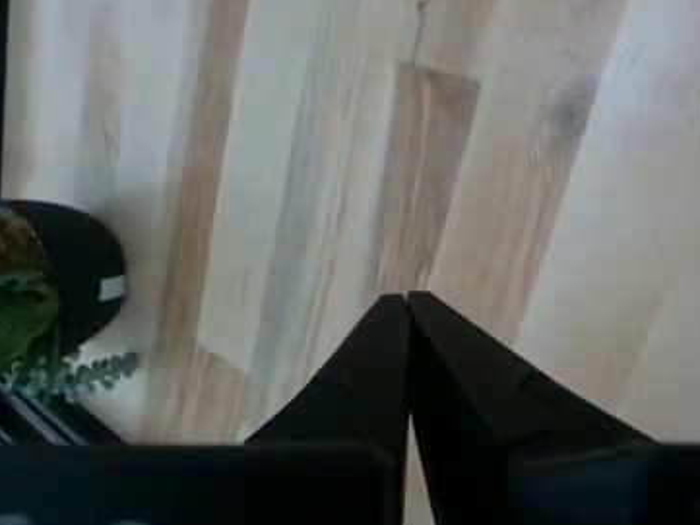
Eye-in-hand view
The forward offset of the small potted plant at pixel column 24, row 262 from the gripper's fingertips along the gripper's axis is 21 centimeters.
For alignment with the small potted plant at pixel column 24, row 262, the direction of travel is left.
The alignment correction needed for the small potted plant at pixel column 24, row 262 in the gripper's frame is 18 centimeters left and 8 centimeters down.
